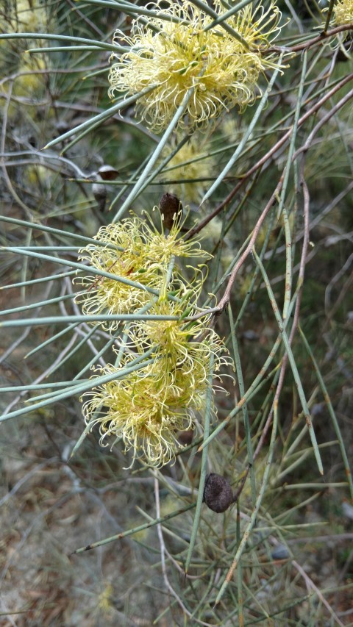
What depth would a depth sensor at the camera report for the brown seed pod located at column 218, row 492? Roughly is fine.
0.26 meters
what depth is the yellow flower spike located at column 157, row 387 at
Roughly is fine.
0.25 meters
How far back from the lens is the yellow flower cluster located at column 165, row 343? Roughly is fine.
0.25 meters
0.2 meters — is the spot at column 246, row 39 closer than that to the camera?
no
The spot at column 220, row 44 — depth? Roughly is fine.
0.27 meters
